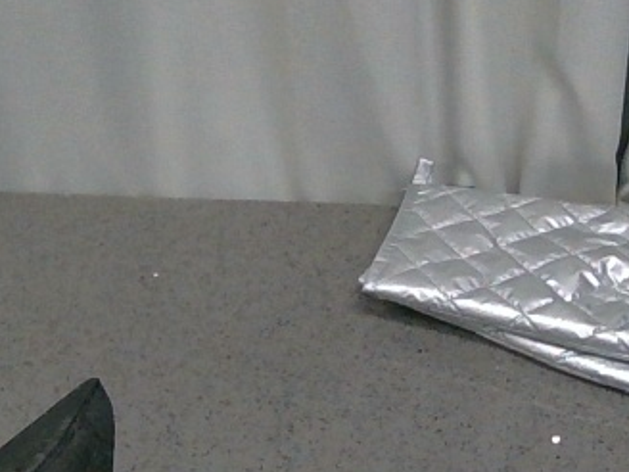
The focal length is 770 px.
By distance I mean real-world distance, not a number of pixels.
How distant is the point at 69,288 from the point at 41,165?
15.6cm

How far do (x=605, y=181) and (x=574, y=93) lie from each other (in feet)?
0.280

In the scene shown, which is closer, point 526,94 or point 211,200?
point 526,94

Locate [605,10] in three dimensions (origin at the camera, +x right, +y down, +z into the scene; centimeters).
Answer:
(20.9, -16.2, 54.3)

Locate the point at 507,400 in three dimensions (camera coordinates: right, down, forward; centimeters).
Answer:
(11.8, 10.0, 46.0)

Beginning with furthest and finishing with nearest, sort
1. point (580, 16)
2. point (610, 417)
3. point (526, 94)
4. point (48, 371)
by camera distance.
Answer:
point (526, 94) > point (580, 16) > point (48, 371) > point (610, 417)

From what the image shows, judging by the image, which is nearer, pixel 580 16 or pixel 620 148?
pixel 580 16

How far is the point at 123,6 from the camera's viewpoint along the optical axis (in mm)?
584

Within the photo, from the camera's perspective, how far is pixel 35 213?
2.100ft

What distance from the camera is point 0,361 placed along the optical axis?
49.4 cm

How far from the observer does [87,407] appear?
9.1cm

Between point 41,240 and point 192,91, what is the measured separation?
16.6 centimetres

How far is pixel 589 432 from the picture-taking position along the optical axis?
438 millimetres

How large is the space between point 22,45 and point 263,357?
319mm

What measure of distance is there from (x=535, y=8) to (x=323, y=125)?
0.606ft

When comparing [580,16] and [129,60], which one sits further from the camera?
[129,60]

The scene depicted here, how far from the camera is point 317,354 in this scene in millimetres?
494

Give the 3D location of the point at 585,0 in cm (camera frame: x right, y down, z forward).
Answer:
(19.4, -16.8, 54.0)

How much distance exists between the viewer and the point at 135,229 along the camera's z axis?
62.0cm

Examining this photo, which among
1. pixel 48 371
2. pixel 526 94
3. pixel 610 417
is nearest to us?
pixel 610 417

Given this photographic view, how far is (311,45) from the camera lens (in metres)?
0.586

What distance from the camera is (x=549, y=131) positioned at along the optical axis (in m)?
0.606

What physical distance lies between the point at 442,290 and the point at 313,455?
0.140 metres
